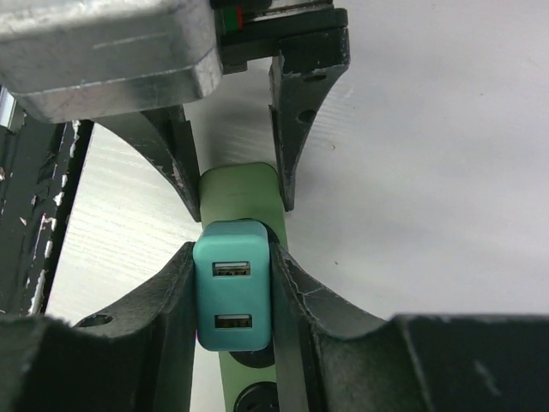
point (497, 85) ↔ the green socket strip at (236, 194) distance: 16.7 cm
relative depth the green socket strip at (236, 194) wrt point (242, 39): 8.4 cm
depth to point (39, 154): 22.8 cm
